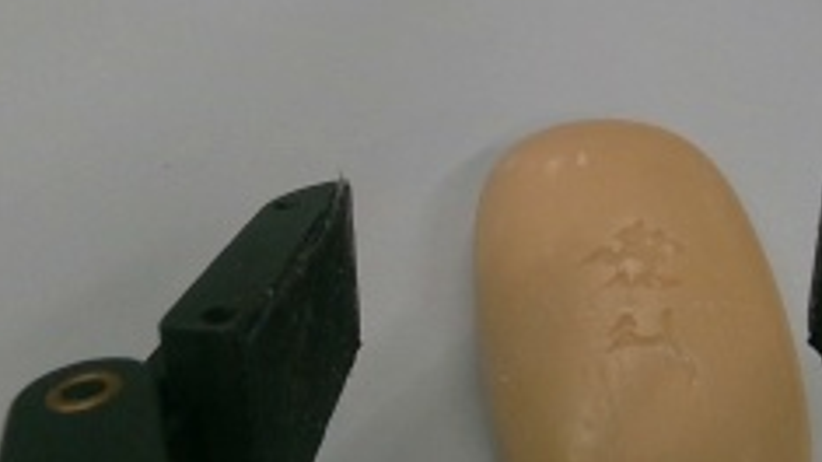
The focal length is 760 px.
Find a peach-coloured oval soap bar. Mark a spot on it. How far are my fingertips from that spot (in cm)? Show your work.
Where the fingertips would meet: at (572, 239), depth ≈ 11.4 cm
Peach-coloured oval soap bar: at (641, 351), depth ≈ 12.8 cm
Forward = object depth - fingertip depth = 12.8 - 11.4 = 1.4 cm
Right of the fingertips ≈ 1.3 cm
Down from the fingertips ≈ 2.0 cm
Straight-line distance = sqrt(forward^2 + right^2 + down^2) = sqrt(1.4^2 + 1.3^2 + 2.0^2) = 2.8 cm
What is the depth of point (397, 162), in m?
0.172
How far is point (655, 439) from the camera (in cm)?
12.2
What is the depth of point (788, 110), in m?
0.189
